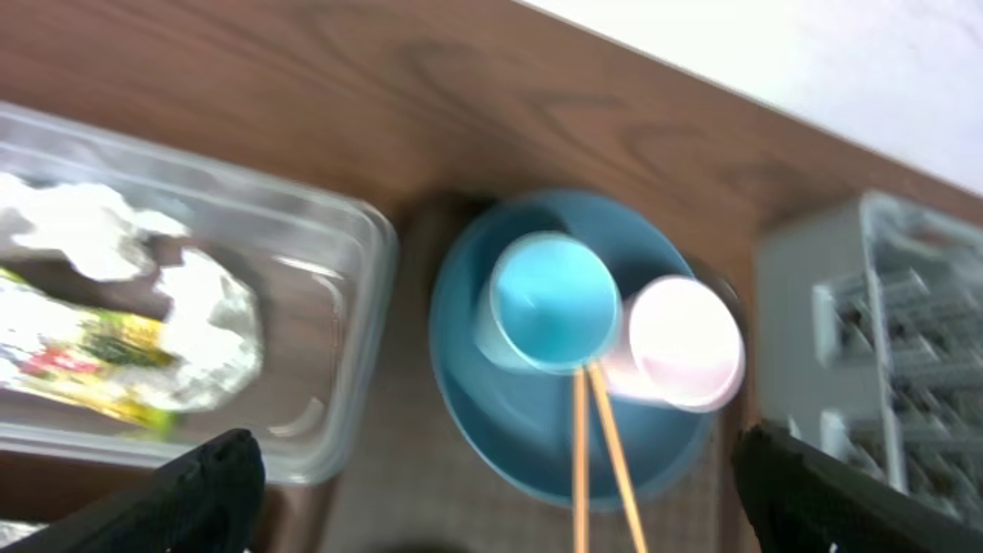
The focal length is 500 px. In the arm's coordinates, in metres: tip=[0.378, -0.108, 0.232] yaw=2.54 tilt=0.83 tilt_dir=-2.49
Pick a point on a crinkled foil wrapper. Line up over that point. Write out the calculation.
Crinkled foil wrapper: at (66, 221)
Where the gripper would land: (367, 443)
Gap right in the picture ≈ -0.167 m
Gap up in the picture ≈ 0.107 m
Picture right, in the arm's axes = (cos(yaw), sin(yaw)) = (cos(2.54), sin(2.54)) = (-0.824, 0.566)
Picture up, in the arm's axes = (-sin(yaw), cos(yaw)) = (-0.566, -0.824)
Move = gap right * picture right + gap up * picture up = -0.167 * (-0.824, 0.566) + 0.107 * (-0.566, -0.824) = (0.077, -0.183) m
New position = tip + move = (0.378, -0.108) + (0.077, -0.183) = (0.455, -0.291) m
Distance to move = sqrt(0.077^2 + (-0.183)^2) = 0.199 m
Already lined up (within 0.02 m)? 0.199 >= 0.02, so no
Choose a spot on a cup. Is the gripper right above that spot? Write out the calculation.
Cup: at (547, 320)
Where the gripper would land: (367, 443)
Gap right in the picture ≈ 0.095 m
Gap up in the picture ≈ 0.074 m
Picture right, in the arm's axes = (cos(yaw), sin(yaw)) = (cos(2.54), sin(2.54)) = (-0.824, 0.566)
Picture up, in the arm's axes = (-sin(yaw), cos(yaw)) = (-0.566, -0.824)
Move = gap right * picture right + gap up * picture up = 0.095 * (-0.824, 0.566) + 0.074 * (-0.566, -0.824) = (-0.120, -0.007) m
New position = tip + move = (0.378, -0.108) + (-0.120, -0.007) = (0.258, -0.115) m
Distance to move = sqrt((-0.120)^2 + (-0.007)^2) = 0.120 m
Lined up (within 0.02 m)? 0.120 >= 0.02, so no
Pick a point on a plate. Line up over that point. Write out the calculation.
Plate: at (510, 407)
Where the gripper would land: (367, 443)
Gap right in the picture ≈ 0.092 m
Gap up in the picture ≈ 0.025 m
Picture right, in the arm's axes = (cos(yaw), sin(yaw)) = (cos(2.54), sin(2.54)) = (-0.824, 0.566)
Picture up, in the arm's axes = (-sin(yaw), cos(yaw)) = (-0.566, -0.824)
Move = gap right * picture right + gap up * picture up = 0.092 * (-0.824, 0.566) + 0.025 * (-0.566, -0.824) = (-0.090, 0.031) m
New position = tip + move = (0.378, -0.108) + (-0.090, 0.031) = (0.288, -0.077) m
Distance to move = sqrt((-0.090)^2 + 0.031^2) = 0.095 m
Already lined up (within 0.02 m)? 0.095 >= 0.02, so no
